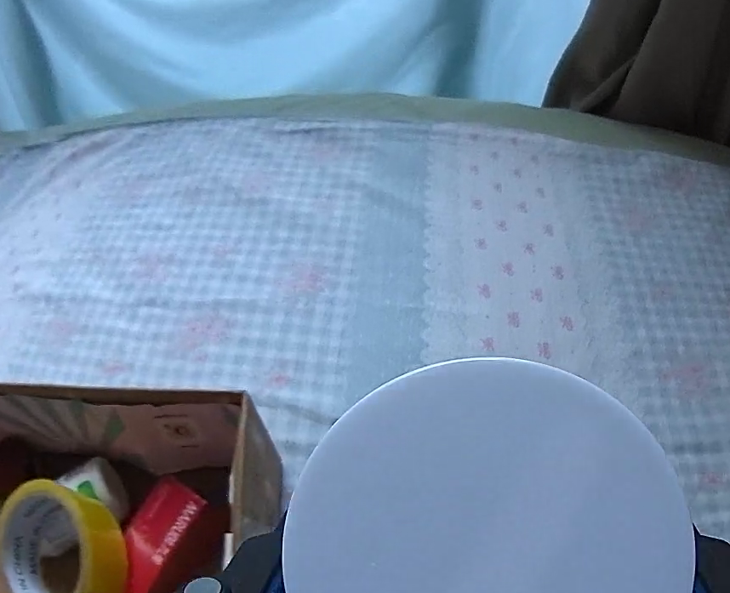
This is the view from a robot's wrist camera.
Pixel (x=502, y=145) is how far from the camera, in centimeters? 59.9 cm
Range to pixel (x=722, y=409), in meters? 0.357 m
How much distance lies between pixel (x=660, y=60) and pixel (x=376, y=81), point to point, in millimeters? 495 mm
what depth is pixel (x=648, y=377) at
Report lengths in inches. 15.2 in
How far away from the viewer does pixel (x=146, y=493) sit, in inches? 13.9 in
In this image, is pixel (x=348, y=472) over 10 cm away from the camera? No
